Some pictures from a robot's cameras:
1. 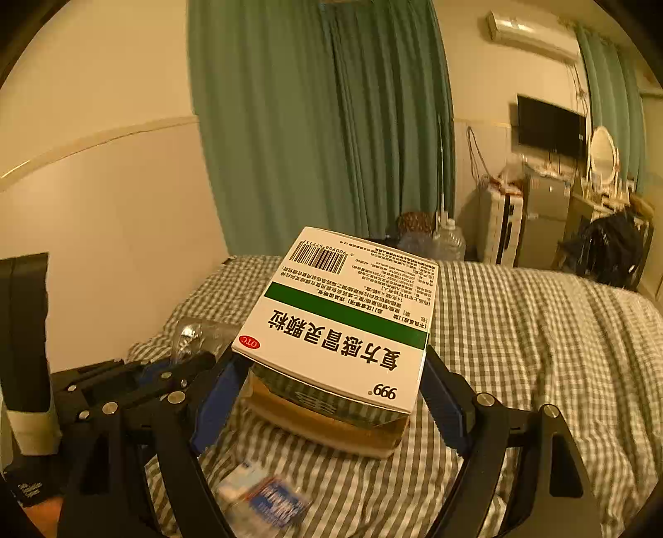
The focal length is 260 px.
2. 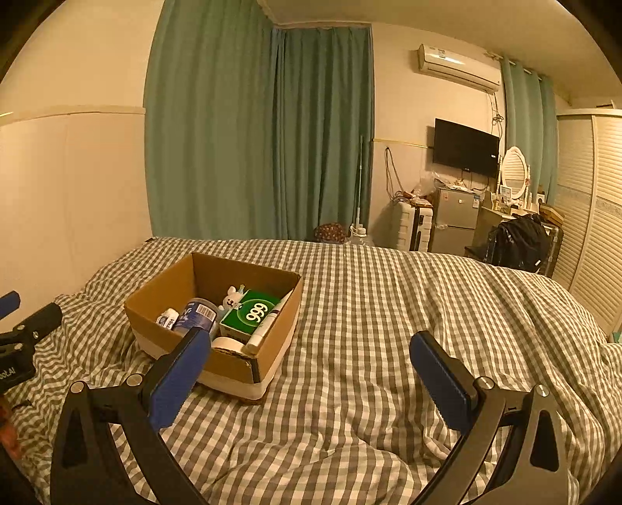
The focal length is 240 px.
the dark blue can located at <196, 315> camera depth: 0.30 metres
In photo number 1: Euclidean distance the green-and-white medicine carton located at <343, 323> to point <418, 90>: 2.33 metres
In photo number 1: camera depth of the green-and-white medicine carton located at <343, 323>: 0.10 metres
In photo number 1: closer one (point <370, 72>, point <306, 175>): point <306, 175>
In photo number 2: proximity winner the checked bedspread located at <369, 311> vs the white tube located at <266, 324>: the white tube
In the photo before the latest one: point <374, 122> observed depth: 1.88 metres
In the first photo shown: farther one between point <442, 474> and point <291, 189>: point <291, 189>
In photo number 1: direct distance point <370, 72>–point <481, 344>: 2.26 metres
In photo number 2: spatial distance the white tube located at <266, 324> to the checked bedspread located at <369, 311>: 0.23 metres
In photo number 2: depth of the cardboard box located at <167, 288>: 0.36 metres
